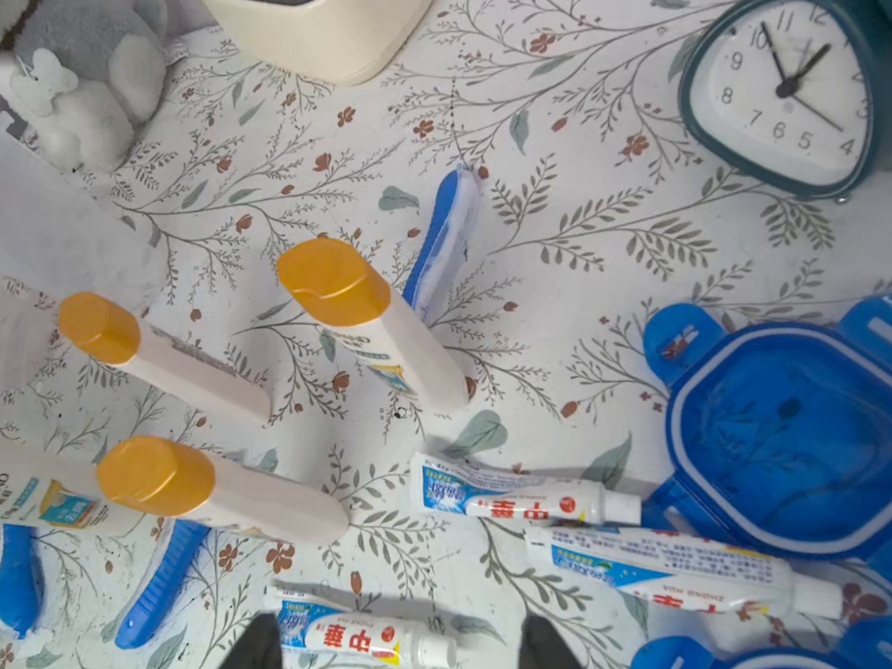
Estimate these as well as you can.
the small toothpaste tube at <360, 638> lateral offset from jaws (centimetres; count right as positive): -1.8
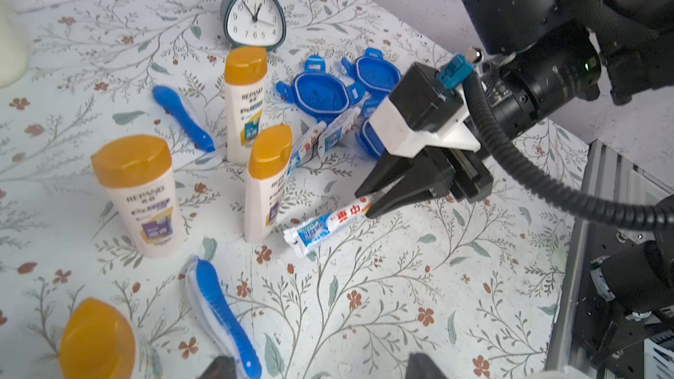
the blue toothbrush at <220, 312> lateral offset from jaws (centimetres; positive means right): -8.5
